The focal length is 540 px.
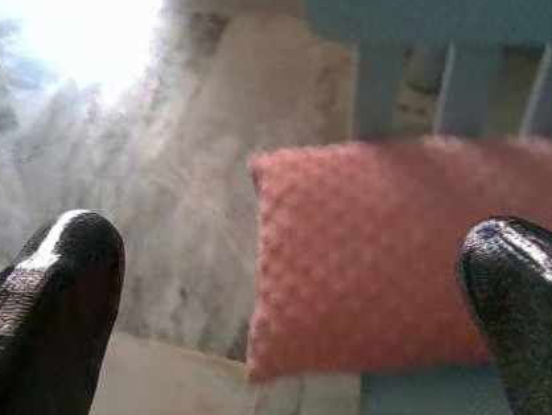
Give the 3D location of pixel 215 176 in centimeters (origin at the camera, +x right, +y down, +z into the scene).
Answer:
(-11.8, -6.0, 103.9)

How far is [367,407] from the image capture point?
473mm

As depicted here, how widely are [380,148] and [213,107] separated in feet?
2.190

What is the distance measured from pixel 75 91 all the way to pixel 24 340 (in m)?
1.258

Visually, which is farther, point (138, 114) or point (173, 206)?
point (138, 114)

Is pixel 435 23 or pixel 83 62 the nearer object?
pixel 435 23

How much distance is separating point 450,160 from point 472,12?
0.138 metres

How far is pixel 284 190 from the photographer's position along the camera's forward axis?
54.1cm

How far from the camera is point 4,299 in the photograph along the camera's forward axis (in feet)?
0.222

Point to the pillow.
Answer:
(453,255)

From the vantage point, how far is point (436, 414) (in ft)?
1.551

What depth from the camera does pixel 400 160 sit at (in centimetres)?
54.0

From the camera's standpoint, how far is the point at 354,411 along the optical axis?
0.472 m

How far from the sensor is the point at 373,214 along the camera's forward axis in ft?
1.638

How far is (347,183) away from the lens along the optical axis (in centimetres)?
52.8

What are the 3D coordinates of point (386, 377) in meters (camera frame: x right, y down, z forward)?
(0.098, 0.151, 0.480)

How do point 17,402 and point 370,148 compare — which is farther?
point 370,148

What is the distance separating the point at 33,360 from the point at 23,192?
42.20 inches
